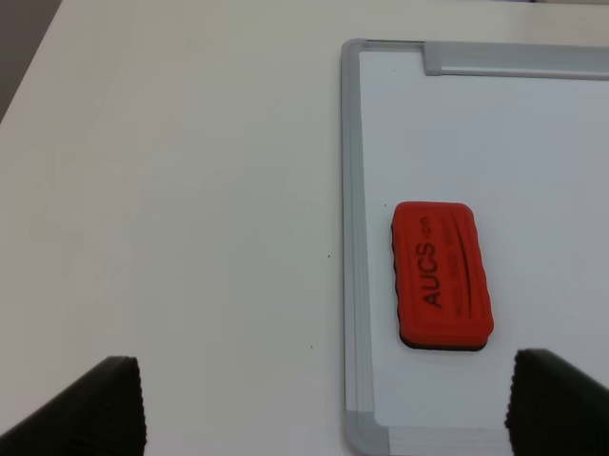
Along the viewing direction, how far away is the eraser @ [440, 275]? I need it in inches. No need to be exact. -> Somewhere near 15 inches.
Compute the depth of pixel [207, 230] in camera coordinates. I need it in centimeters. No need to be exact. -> Roughly 43 centimeters from the viewpoint.
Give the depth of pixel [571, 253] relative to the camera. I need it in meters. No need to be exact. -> Estimated at 0.42 meters.
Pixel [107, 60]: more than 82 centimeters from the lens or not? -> No
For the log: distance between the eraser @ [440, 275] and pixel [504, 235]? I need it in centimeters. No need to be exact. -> ~8 centimeters
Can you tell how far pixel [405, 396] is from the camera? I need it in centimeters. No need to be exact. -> 35 centimeters from the camera.
